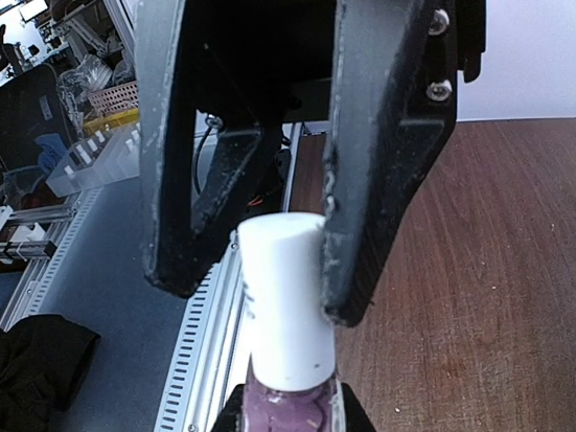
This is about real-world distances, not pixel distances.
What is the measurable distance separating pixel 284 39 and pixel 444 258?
420 millimetres

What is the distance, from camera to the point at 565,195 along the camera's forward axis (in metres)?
0.45

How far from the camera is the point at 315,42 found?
94mm

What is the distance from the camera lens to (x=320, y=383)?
6.2 centimetres

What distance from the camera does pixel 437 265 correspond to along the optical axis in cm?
43.8

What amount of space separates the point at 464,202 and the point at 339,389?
506 millimetres

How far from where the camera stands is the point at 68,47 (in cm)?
105.4

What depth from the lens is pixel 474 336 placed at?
361mm

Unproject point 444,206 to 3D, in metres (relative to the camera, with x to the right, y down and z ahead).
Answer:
(0.236, -0.014, 0.500)

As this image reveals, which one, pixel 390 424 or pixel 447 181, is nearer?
pixel 390 424

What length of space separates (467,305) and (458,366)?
0.262 feet

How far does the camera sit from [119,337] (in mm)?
467

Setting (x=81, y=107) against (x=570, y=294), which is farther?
(x=81, y=107)

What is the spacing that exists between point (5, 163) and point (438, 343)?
5.558ft

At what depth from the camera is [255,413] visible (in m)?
0.06

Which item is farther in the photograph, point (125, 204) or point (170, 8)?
point (125, 204)

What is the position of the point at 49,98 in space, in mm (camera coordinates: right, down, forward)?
(-896, -438, 1077)

